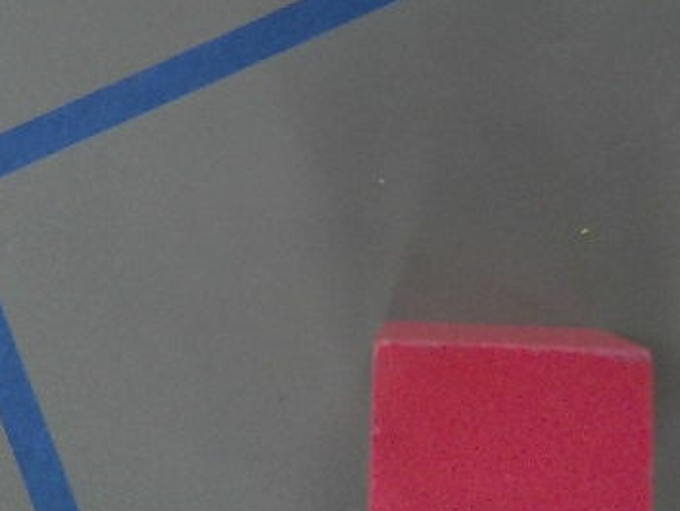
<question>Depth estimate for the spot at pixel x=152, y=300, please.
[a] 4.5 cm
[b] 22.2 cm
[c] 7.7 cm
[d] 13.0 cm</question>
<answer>b</answer>
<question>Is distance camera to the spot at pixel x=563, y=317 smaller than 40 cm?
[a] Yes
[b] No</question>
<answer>a</answer>
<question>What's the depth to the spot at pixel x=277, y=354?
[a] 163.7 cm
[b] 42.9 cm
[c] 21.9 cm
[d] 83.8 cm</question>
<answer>c</answer>
